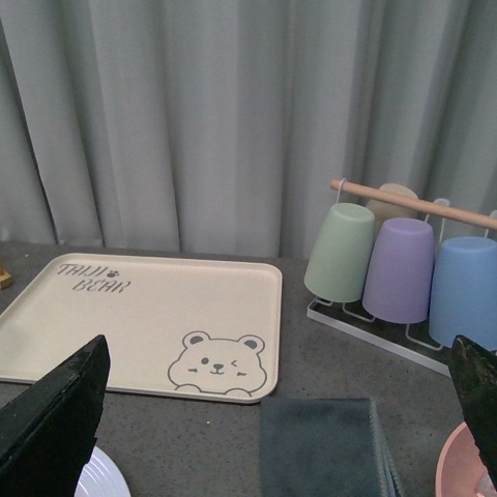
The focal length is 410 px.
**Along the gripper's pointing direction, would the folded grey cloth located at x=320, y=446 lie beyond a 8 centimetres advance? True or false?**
True.

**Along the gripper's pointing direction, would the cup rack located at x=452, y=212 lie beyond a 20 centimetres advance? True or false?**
True.

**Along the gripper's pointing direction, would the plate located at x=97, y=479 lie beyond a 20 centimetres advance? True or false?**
False.

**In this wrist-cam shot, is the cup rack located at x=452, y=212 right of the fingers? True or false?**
True.

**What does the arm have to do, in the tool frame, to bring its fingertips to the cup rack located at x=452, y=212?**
Right by 23.1 centimetres, down by 12.0 centimetres, forward by 34.5 centimetres.

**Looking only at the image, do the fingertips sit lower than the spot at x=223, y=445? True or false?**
False.

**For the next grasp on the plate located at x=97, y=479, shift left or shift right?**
Left.

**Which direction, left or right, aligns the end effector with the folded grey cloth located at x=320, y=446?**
Right.

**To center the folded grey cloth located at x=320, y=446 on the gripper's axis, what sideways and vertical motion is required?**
Right by 6.9 centimetres, down by 28.0 centimetres.

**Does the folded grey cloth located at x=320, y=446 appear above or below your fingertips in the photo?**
Below.

